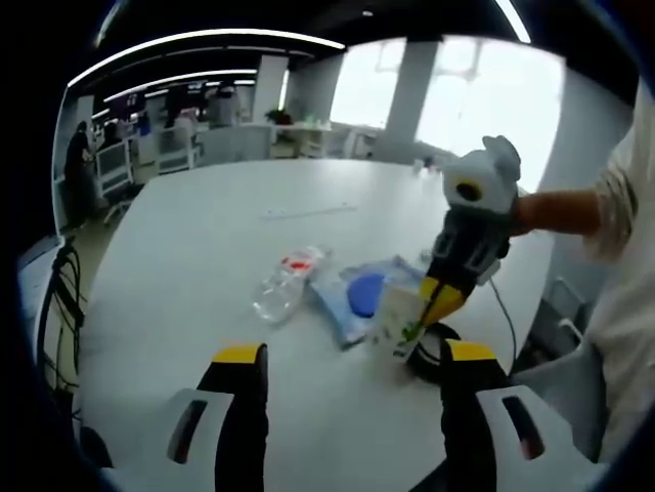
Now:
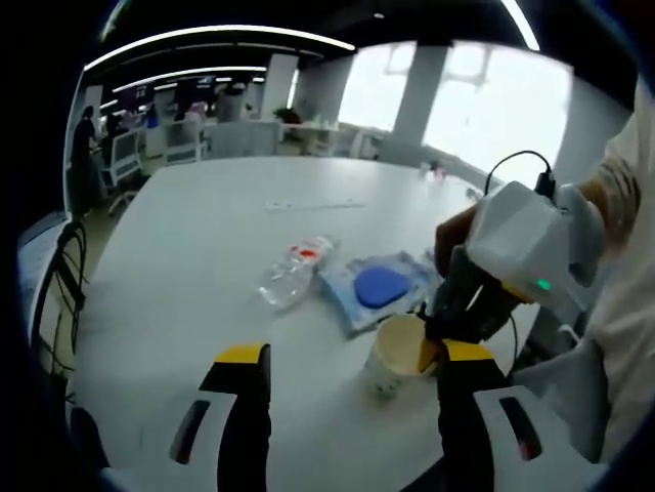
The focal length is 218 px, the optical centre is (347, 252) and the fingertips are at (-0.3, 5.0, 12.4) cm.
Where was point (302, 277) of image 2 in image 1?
[294, 290]
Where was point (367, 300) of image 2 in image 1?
[361, 309]
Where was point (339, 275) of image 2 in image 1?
[331, 285]
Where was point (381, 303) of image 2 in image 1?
[374, 312]
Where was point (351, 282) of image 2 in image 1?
[344, 291]
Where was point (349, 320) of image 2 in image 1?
[342, 331]
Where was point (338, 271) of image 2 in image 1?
[330, 280]
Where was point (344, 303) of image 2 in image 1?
[336, 314]
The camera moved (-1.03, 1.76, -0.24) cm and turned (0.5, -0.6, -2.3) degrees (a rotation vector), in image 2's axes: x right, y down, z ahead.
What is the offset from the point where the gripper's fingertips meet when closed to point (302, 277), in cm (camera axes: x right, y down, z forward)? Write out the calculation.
In image 1: (294, 290)
Lens distortion: small
With the camera's turn undone = (294, 290) rotated by (-0.5, 0.6, 2.3) degrees = (295, 290)
Shift in y = 290 - 277 = 13 px
Pixels from centre = 290 - 252 = 38 px
Depth = (focal length * move down - pixels from centre * move ahead) / shift = (218 * 1.76 - 38 * (-0.24)) / 13 = (383.68 - (-9.12)) / 13 = 392.8 / 13 = 30.2 cm
Right of the camera: about -6.4 cm
Down from the camera: about 3.4 cm
Offset = (right, down, depth) - fingertips = (-6.4, 3.4, 30.2) - (-0.3, 5.0, 12.4) = (-6.1, -1.6, 17.8) cm
Between the fingers? no
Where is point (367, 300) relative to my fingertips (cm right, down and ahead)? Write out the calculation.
In image 1: (361, 309)
Lens distortion: small
With the camera's turn undone = (361, 309) rotated by (-0.5, 0.6, 2.3) degrees = (361, 312)
Shift in y = 312 - 300 = 12 px
Pixels from centre = 312 - 252 = 60 px
Depth = (focal length * move down - pixels from centre * move ahead) / shift = (218 * 1.76 - 60 * (-0.24)) / 12 = (383.68 - (-14.4)) / 12 = 398.08 / 12 = 33.2 cm
Right of the camera = (x - centre x) * depth / focal length = (367 - 347) * 33.2 / 218 = 3.0 cm
Down from the camera = (y - centre y) * depth / focal length = (300 - 252) * 33.2 / 218 = 7.3 cm
Offset = (right, down, depth) - fingertips = (3.0, 7.3, 33.2) - (-0.3, 5.0, 12.4) = (3.3, 2.3, 20.8) cm
Between the fingers? no
